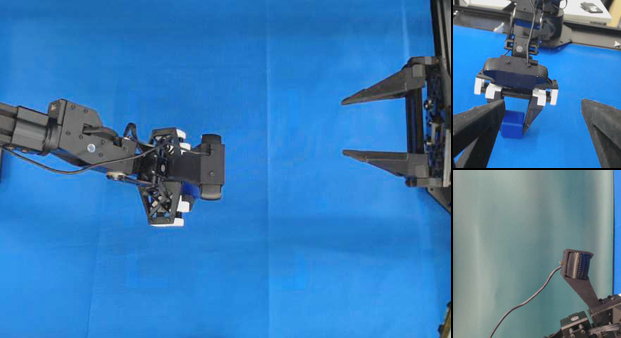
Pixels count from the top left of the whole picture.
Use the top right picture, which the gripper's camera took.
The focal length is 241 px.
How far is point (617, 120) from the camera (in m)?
0.10
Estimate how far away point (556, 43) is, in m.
0.75
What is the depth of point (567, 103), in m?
0.57
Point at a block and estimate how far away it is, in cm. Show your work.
Pixel: (512, 124)
Edge pixels: (511, 138), (513, 111)
Apparent size = sqrt((513 - 511)**2 + (138 - 111)**2) = 27 px
Real size ~ 5.2 cm
Depth = focal length * real size / apparent size = 241 * 5.2 / 27 = 46.4 cm
